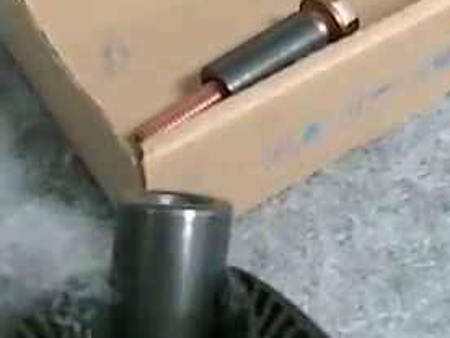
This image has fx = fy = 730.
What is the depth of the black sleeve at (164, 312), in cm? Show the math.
Physical size ~ 1.9 cm
Opposite edges: (108, 305), (221, 320)
Apparent size = sqrt((221 - 108)**2 + (320 - 305)**2) = 114 px
Distance = focal length * physical size / apparent size = 730 * 1.9 / 114 = 12.2 cm
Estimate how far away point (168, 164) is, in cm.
15.3
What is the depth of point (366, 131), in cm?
20.3
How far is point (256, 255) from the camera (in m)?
0.191
